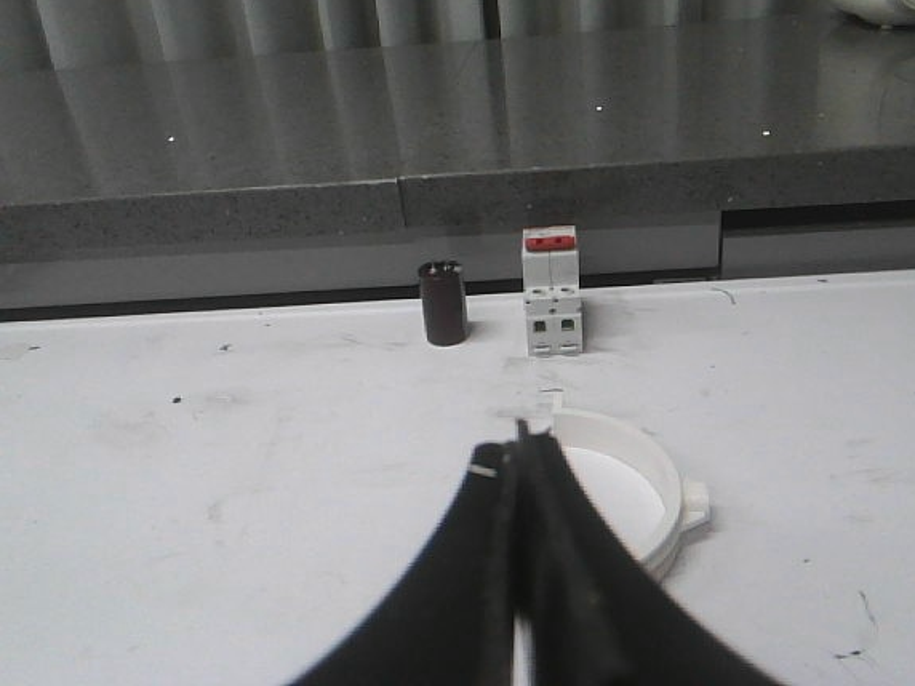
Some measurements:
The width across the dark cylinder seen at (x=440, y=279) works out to 1 in.
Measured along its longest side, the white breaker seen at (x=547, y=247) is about 3 in.
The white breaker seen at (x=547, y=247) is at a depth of 19 in.
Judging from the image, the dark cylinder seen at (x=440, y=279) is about 2 in long.
